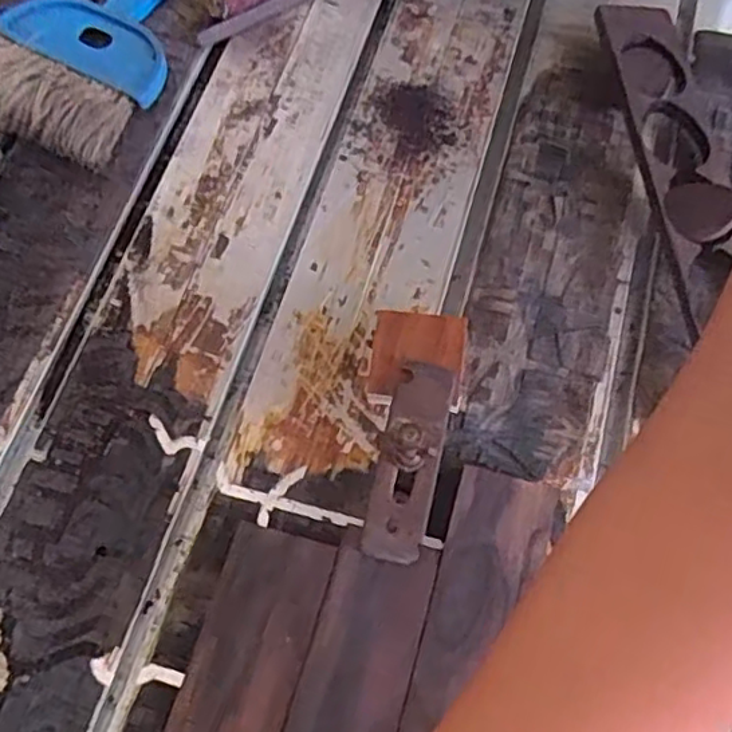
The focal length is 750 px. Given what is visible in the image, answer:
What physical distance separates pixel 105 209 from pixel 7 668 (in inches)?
10.15

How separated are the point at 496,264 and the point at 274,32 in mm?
232

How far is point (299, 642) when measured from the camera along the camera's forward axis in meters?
0.345

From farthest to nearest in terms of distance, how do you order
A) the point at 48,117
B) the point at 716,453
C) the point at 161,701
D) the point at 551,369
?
1. the point at 48,117
2. the point at 551,369
3. the point at 161,701
4. the point at 716,453

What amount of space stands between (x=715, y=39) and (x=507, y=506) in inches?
13.82

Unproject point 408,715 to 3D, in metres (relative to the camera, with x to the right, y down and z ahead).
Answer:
(0.019, 0.155, 0.333)

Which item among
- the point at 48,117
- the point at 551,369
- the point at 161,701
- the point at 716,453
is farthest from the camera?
the point at 48,117

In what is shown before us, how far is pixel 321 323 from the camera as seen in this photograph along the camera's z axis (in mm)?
425

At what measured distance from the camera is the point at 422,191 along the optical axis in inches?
18.13

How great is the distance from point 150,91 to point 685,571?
42.3cm

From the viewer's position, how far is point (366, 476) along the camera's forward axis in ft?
1.267

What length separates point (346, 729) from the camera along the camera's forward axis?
0.332 m

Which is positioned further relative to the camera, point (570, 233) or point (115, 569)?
point (570, 233)

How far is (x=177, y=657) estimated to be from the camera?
1.169 feet

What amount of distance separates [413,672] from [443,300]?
0.656 ft

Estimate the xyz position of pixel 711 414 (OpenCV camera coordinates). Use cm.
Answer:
(10.0, 1.4, 21.8)

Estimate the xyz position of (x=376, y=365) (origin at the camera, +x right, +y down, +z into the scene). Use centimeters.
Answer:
(0.5, 0.0, 39.4)

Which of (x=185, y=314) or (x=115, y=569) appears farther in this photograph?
(x=185, y=314)

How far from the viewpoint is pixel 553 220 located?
1.468 feet

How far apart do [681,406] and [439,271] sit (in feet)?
0.731

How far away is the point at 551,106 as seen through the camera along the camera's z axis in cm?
47.9

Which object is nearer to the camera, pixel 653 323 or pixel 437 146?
pixel 653 323

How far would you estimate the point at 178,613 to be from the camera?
360mm
